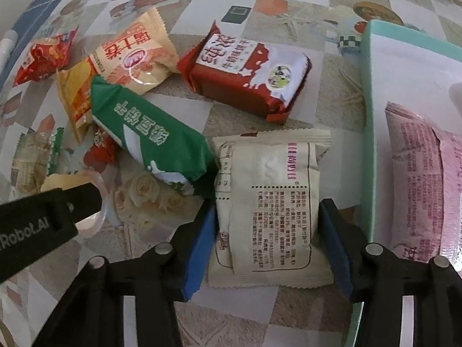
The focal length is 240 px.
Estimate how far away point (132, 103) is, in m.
0.107
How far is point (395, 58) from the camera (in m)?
0.161
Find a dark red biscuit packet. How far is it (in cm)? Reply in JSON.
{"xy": [250, 77], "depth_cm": 12.9}
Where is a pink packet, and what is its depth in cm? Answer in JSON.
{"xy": [432, 182], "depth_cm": 9.0}
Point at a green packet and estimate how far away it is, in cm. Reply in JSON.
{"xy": [145, 135], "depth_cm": 10.0}
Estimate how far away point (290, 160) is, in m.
0.112
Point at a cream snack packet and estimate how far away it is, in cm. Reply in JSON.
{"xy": [269, 209], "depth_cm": 10.8}
